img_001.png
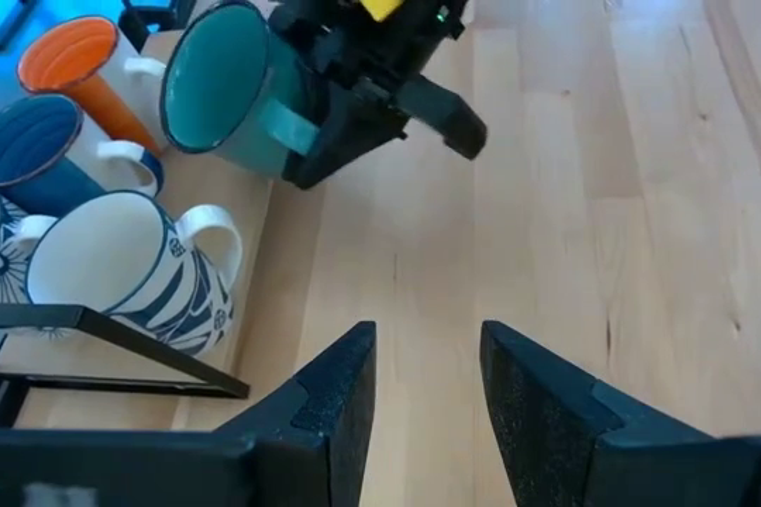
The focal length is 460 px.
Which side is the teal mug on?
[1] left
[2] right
1
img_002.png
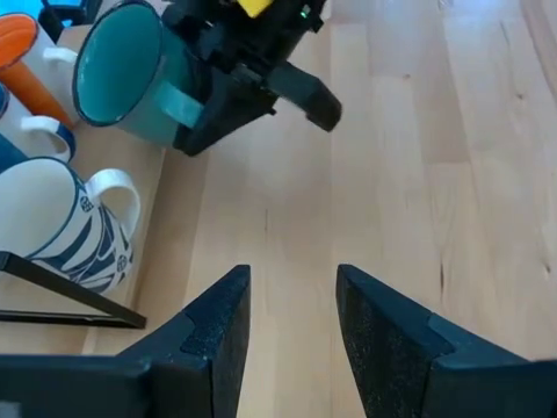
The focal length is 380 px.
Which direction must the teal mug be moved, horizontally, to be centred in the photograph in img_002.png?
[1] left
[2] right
2
